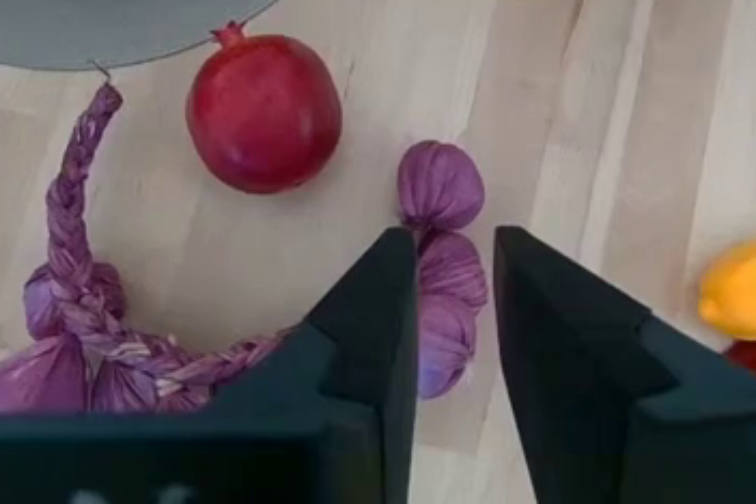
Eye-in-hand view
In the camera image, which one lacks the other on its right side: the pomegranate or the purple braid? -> the pomegranate
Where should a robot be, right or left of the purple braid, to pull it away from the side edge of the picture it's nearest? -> right
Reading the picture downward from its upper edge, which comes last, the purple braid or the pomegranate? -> the purple braid
